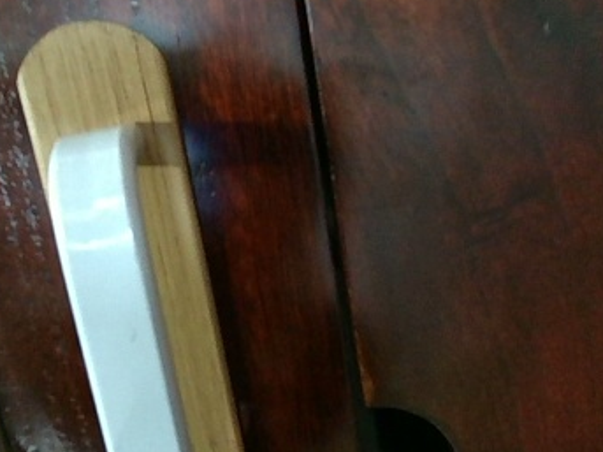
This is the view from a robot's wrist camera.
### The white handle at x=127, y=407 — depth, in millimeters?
approximately 115 mm

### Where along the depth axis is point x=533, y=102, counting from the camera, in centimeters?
approximately 14.6 cm

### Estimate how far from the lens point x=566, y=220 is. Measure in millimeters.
approximately 151 mm

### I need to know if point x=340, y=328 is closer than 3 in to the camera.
no

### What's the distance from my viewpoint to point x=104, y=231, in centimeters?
approximately 11.0 cm

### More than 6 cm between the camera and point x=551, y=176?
yes

